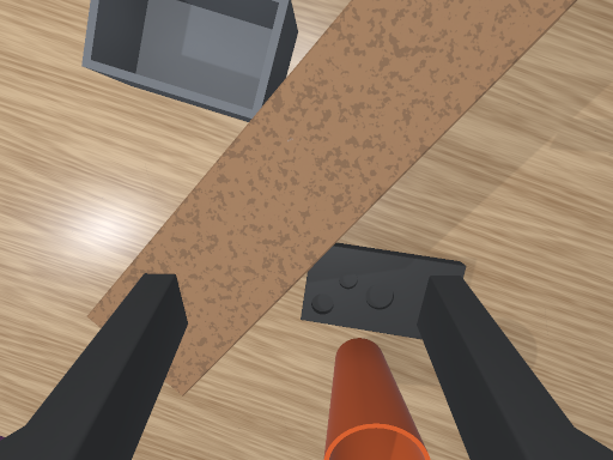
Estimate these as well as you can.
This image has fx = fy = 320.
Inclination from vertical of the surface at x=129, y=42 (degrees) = 0
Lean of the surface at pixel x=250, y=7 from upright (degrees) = 0
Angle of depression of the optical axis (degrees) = 78
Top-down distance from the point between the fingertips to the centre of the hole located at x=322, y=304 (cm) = 8
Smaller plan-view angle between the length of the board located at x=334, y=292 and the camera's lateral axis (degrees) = 8
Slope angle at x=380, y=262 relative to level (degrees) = 0
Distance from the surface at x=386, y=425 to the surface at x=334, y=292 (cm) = 11
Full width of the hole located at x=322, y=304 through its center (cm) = 2
